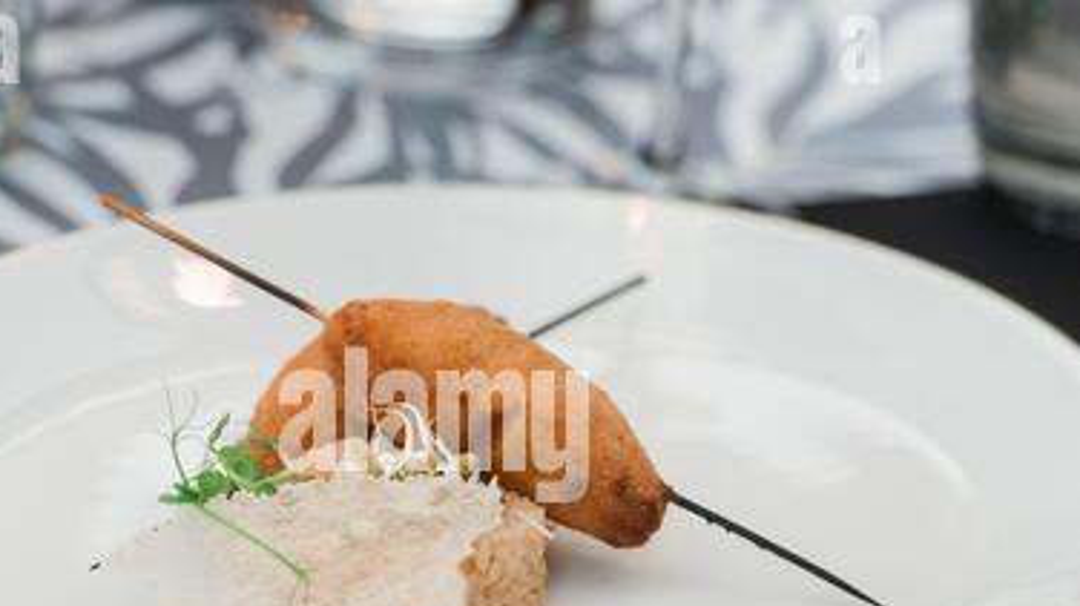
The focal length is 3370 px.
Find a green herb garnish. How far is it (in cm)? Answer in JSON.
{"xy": [222, 481], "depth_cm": 67.8}
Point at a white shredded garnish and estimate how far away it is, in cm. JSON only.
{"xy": [389, 452], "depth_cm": 68.7}
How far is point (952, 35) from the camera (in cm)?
109.2
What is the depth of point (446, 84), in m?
1.010
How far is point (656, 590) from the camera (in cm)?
68.7
